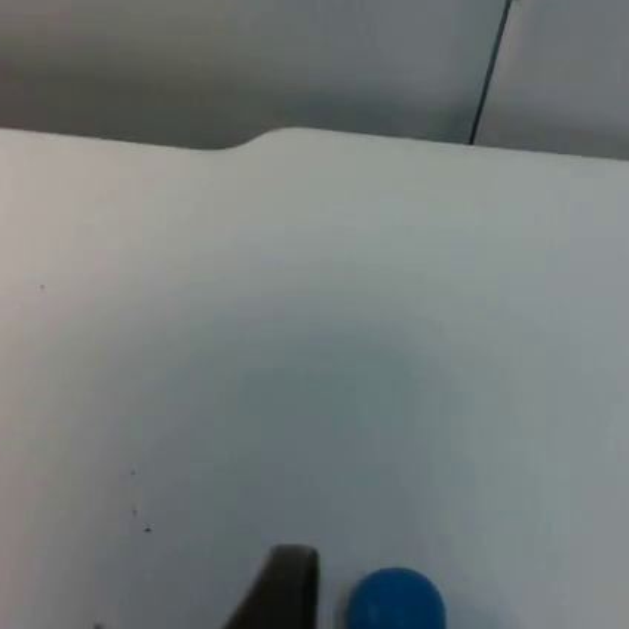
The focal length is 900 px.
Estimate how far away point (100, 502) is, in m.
0.438
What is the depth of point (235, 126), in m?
0.622
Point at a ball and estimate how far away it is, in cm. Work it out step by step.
Pixel: (393, 616)
Edges: (344, 619), (445, 619)
Size in the image = 445 - 344 = 101 px
Actual size: about 4.4 cm
Distance = focal length * actual size / size in the image = 900 * 4.4 / 101 = 39.2 cm
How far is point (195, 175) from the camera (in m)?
0.565
